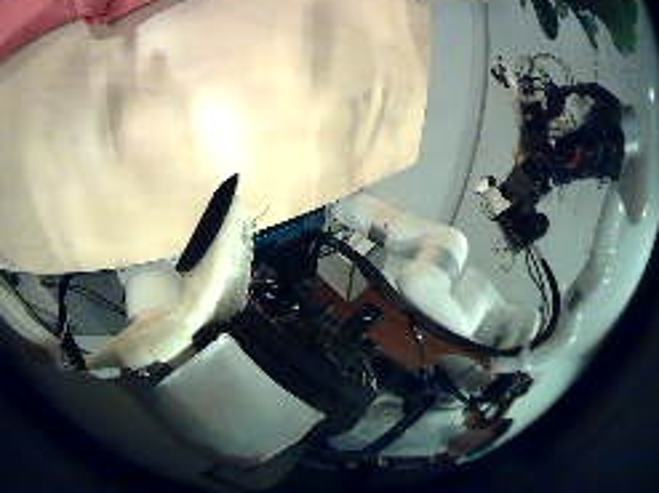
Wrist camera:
Can you see whether the spot at pixel (388, 171) or the spot at pixel (356, 51) is farther from the camera?
The spot at pixel (388, 171)

In the actual world, the spot at pixel (388, 171) is how far from the spot at pixel (449, 27)?
Roughly 0.881 m

For this image, determine the depth of the spot at pixel (414, 33).
Roughly 0.313 m

